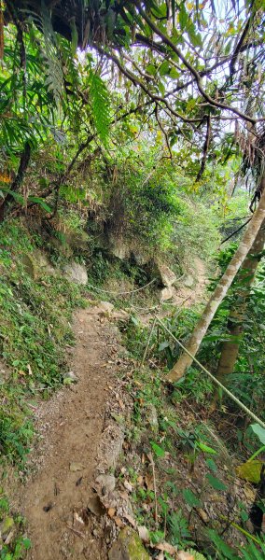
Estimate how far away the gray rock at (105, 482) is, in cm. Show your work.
Edge pixels: (105, 474), (105, 494)
Real size ≈ 18.2 cm
Size in the image = 494 - 474 = 20 px
Focal length ≈ 250 px
Depth = focal length * real size / size in the image = 250 * 18.2 / 20 = 227.5 cm
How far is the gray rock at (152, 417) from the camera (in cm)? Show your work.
Edge pixels: (151, 404), (154, 431)
Real size ≈ 36.5 cm
Size in the image = sqrt((154 - 151)^2 + (431 - 404)^2) = 27 px
Depth = focal length * real size / size in the image = 250 * 36.5 / 27 = 338.0 cm
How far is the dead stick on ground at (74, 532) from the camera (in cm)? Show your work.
Edge pixels: (66, 526), (85, 537)
Real size ≈ 15.9 cm
Size in the image = sqrt((85 - 66)^2 + (537 - 526)^2) = 22 px
Depth = focal length * real size / size in the image = 250 * 15.9 / 22 = 180.7 cm
